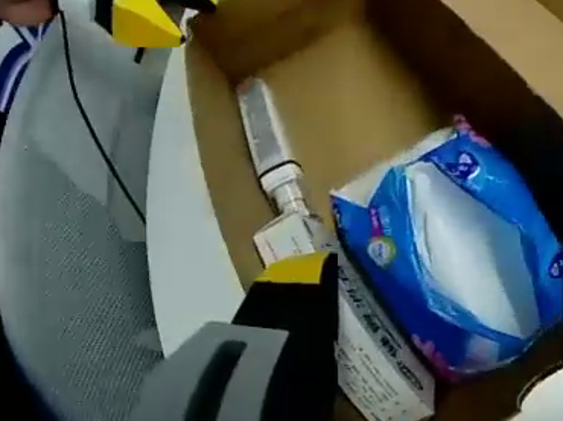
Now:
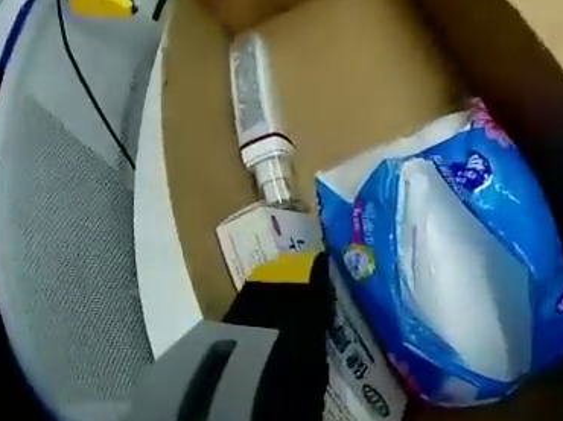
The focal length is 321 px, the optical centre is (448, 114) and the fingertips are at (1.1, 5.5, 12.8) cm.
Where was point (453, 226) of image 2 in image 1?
[455, 209]
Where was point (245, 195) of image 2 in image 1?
[267, 215]
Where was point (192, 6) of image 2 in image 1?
[201, 57]
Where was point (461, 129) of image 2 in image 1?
[450, 138]
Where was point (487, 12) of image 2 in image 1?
[463, 46]
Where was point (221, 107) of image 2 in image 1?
[237, 142]
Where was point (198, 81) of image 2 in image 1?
[218, 119]
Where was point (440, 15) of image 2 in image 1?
[420, 52]
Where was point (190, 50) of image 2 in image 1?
[207, 95]
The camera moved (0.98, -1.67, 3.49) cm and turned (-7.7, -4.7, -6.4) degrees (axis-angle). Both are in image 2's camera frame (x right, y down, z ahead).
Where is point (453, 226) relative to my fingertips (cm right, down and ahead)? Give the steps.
Same point in image 1: (455, 209)
Lens distortion: small
Corrected for the turn = (455, 209) rotated by (7.7, 4.7, 6.4) degrees = (473, 166)
Disparity in y = 166 − 226 = -60 px
Pixels from centre = 166 − 114 = 52 px
Depth = (focal length × move down − pixels from centre × move ahead) / disparity = (321 × (-1.67) − 52 × 3.49) / (-60) = (-536.07 − 181.48) / (-60) = -717.55 / (-60) = 12.0 cm
Right of the camera = (x − centre x) × depth / focal length = (453 − 448) × 12.0 / 321 = 0.2 cm
Down from the camera = (y − centre y) × depth / focal length = (226 − 114) × 12.0 / 321 = 4.2 cm
Offset = (right, down, depth) − fingertips = (0.2, 4.2, 12.0) − (1.1, 5.5, 12.8) = (-0.9, -1.3, -0.8) cm
Between the fingers? maybe
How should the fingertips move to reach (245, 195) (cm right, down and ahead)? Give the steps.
Same point in image 1: (267, 215)
Lens distortion: too large to triangulate
Depth by eye ≈ 14.6 cm
Right of the camera ≈ -11.1 cm
Down from the camera ≈ 4.4 cm
Offset = (right, down, depth) − fingertips = (-11.1, 4.4, 14.6) − (1.1, 5.5, 12.8) = (-12.2, -1.1, 1.8) cm
Between the fingers? no
